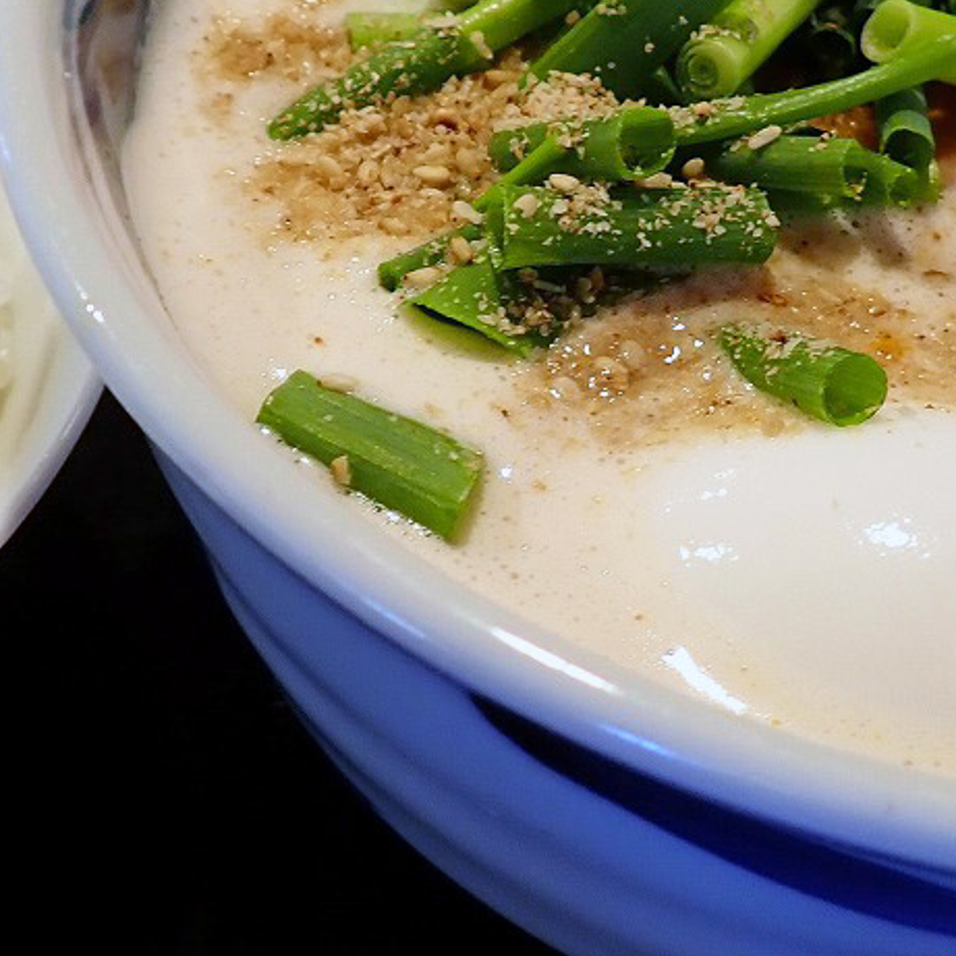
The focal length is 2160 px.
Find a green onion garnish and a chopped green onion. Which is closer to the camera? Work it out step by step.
Green onion garnish: at (635, 227), depth ≈ 19.0 cm
Chopped green onion: at (461, 34), depth ≈ 21.4 cm
Compare the depths: 19.0 < 21.4
Closer to the camera: green onion garnish
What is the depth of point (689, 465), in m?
0.183
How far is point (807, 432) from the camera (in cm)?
18.6
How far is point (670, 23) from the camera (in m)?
0.205
